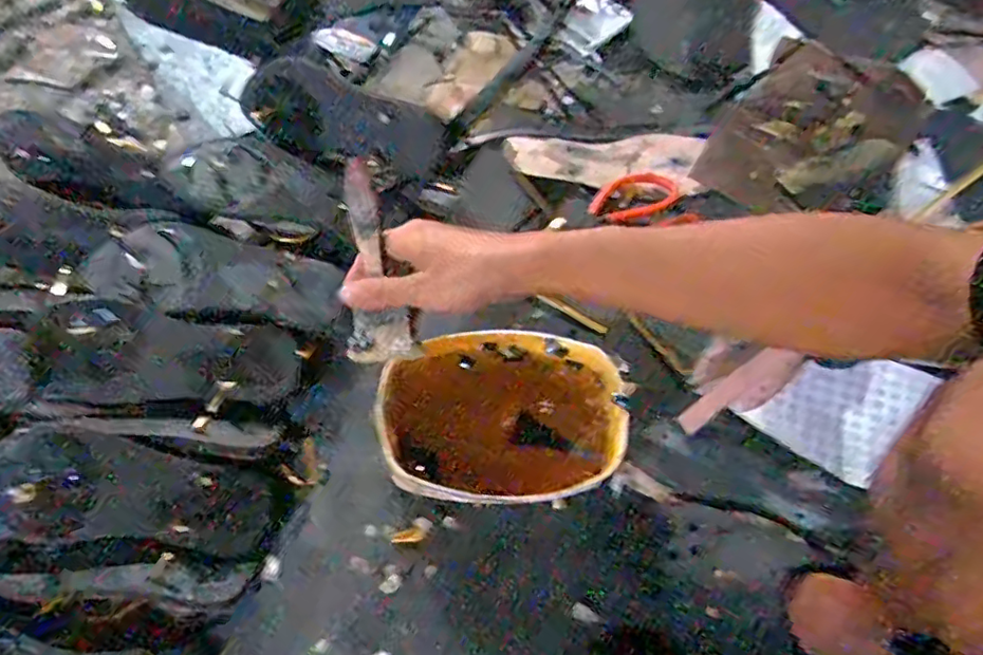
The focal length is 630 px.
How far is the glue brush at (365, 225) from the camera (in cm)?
45.8
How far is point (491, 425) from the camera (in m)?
0.505
